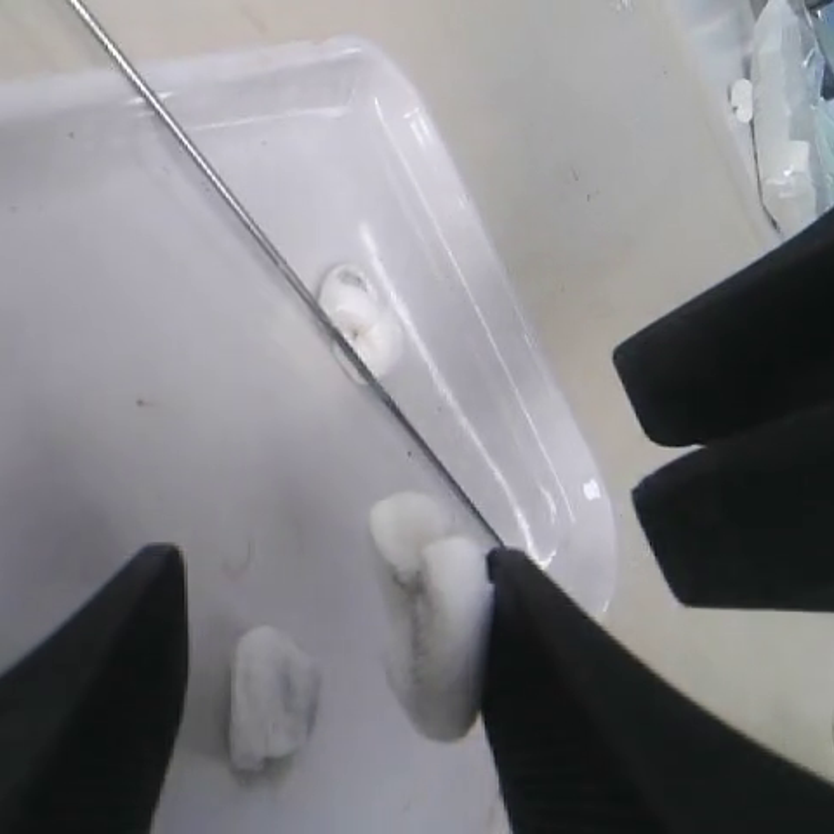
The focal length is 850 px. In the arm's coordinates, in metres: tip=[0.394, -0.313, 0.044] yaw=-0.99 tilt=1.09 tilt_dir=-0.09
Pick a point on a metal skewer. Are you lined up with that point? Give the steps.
Metal skewer: pixel (235, 212)
Where the gripper would land if lowered straight down: (340, 606)
Offset right in the image ≈ 0.021 m (measured parallel to the ground, though from here the point appears left of the landing spot)
Offset up in the image ≈ 0.098 m
Image right, in the arm's axes = (cos(yaw), sin(yaw)) = (cos(-0.99), sin(-0.99)) = (0.549, -0.836)
Image up, in the arm's axes = (-sin(yaw), cos(yaw)) = (0.836, 0.549)
Move = offset right * image right + offset up * image up = 0.021 * (0.549, -0.836) + 0.098 * (0.836, 0.549) = (0.093, 0.036) m
New position = tip + move = (0.394, -0.313) + (0.093, 0.036) = (0.487, -0.277) m
Distance to move = sqrt(0.093^2 + 0.036^2) = 0.100 m
Lined up (within 0.02 m)? 0.100 >= 0.02, so no
